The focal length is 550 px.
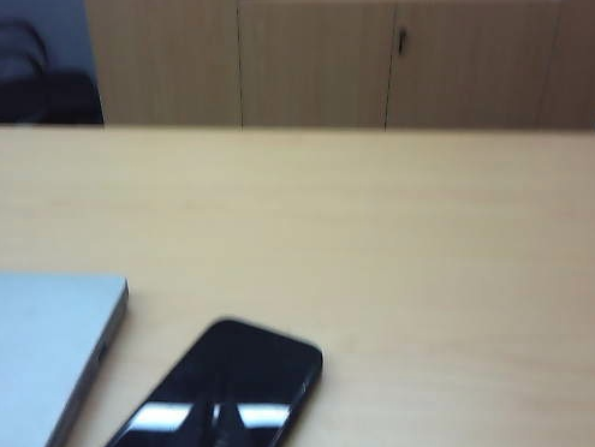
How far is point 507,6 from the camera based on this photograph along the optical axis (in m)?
1.76

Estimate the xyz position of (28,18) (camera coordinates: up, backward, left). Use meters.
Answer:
(0.871, -2.257, 1.144)

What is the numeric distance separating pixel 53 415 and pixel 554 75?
1.95 metres

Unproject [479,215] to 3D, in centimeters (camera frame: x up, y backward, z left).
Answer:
(0.8, -53.1, -17.2)

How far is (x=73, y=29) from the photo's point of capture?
7.459 ft

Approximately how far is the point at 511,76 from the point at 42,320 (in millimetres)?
1842

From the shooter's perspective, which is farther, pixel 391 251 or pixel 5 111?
pixel 5 111

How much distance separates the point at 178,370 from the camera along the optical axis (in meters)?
0.33

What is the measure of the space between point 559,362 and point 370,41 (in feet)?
5.31

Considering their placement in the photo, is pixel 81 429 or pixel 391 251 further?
pixel 391 251

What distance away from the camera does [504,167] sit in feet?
2.07

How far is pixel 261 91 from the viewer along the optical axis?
6.259ft

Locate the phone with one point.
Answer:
(228,395)

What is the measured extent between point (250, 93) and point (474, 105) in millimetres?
777

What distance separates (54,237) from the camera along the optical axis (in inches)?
19.04

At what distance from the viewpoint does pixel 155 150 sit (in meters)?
0.67

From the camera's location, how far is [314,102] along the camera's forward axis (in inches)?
75.76

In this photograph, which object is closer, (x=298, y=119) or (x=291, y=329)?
(x=291, y=329)
